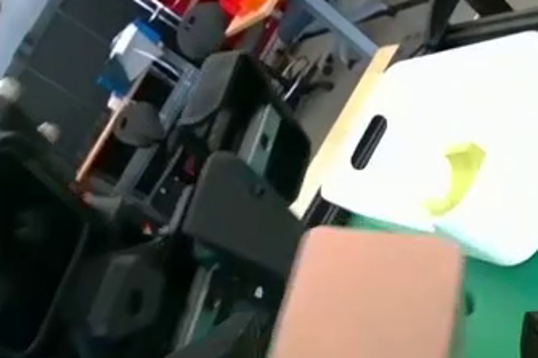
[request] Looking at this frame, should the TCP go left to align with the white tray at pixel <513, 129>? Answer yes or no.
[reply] No
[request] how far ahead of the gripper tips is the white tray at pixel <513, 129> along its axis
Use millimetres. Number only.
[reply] 227
